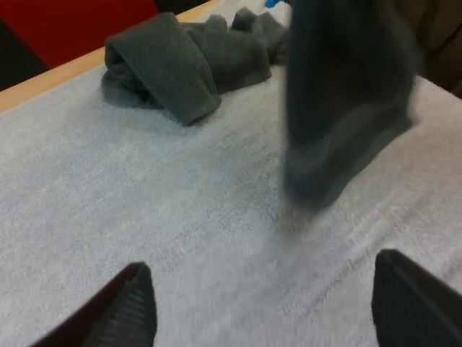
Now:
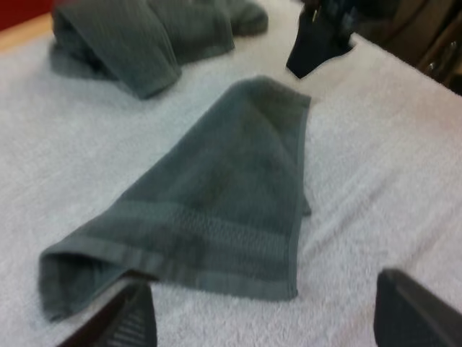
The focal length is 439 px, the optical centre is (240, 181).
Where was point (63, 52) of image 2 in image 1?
[115, 83]
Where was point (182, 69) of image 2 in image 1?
[222, 97]
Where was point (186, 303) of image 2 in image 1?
[225, 316]
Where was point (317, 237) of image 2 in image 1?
[350, 256]
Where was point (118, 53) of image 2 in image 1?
[164, 84]
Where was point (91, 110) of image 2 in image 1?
[139, 136]
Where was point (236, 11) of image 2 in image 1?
[272, 41]
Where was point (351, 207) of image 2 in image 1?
[383, 227]
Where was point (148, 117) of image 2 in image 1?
[190, 142]
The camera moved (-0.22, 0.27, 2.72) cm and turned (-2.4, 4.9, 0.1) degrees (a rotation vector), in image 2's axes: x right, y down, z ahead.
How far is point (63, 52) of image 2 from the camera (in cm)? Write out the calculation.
In image 1: (115, 83)
Lens distortion: small
Corrected for the turn = (115, 83) rotated by (2.4, -4.9, -0.1) degrees = (72, 61)
Parallax in x = 72 - 63 = 9 px, too small to triangulate
Depth by eye ≈ 51.0 cm
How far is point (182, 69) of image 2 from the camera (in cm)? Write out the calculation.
In image 1: (222, 97)
Lens distortion: small
Corrected for the turn = (222, 97) rotated by (2.4, -4.9, -0.1) degrees = (184, 77)
Parallax in y = 77 - 69 = 8 px, too small to triangulate
Depth by eye ≈ 51.4 cm
